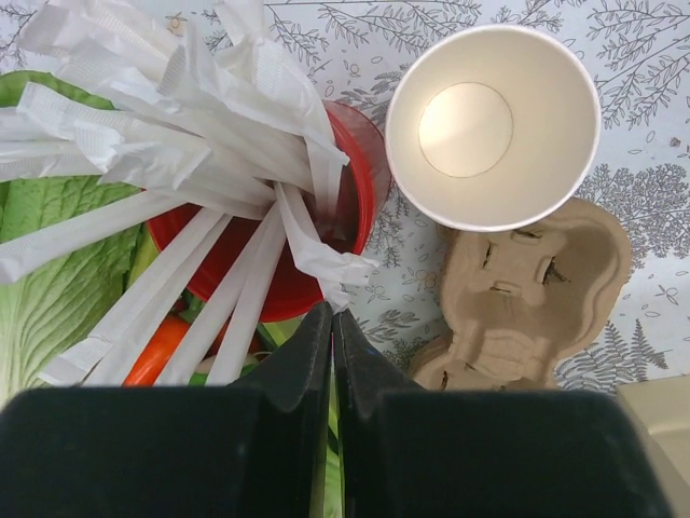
<question>How much is the distance from the surface at x=261, y=250 to the surface at x=289, y=121? I need it in cm.</question>
<answer>~10.2 cm</answer>
<question>depth of the surface at x=290, y=371
I need it in cm.</question>
<answer>~8.5 cm</answer>
<question>Estimate how far from the lens the surface at x=548, y=201 is. I need it in cm.</question>
<answer>~19.1 cm</answer>
<question>Would you say the surface at x=289, y=121 sits under 25 cm away from the camera? True or false?</question>
<answer>True</answer>
